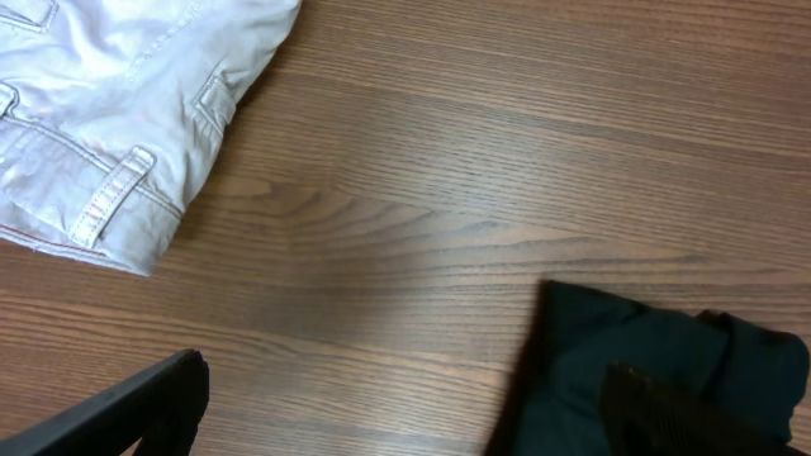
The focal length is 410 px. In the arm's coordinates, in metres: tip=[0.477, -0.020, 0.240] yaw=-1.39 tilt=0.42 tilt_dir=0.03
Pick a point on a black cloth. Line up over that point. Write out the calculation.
Black cloth: at (733, 362)
Spot straight below the gripper: (385, 256)
Gap right in the image ≈ 0.261 m
Gap up in the image ≈ -0.075 m
Image right, in the arm's axes = (cos(yaw), sin(yaw)) = (cos(-1.39), sin(-1.39)) = (0.180, -0.984)
Image up, in the arm's axes = (-sin(yaw), cos(yaw)) = (0.984, 0.180)
Move = gap right × image right + gap up × image up = 0.261 × (0.180, -0.984) + (-0.075) × (0.984, 0.180) = (-0.027, -0.270) m
Goal = tip + move = (0.477, -0.020) + (-0.027, -0.270) = (0.450, -0.290) m
Distance to move = √((-0.027)² + (-0.270)²) = 0.271 m
Lined up already (within 0.02 m)? 0.271 ≥ 0.02, so no
